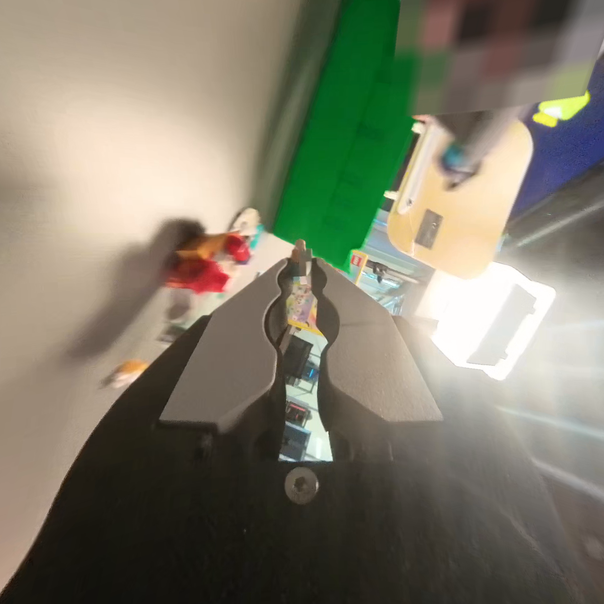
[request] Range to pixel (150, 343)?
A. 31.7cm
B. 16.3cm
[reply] B. 16.3cm
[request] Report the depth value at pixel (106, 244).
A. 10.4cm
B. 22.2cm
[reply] A. 10.4cm
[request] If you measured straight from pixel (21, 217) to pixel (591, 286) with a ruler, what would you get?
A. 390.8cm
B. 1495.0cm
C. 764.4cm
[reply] A. 390.8cm
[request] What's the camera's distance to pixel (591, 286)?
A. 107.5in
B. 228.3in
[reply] A. 107.5in
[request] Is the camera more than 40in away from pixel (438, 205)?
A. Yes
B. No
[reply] B. No
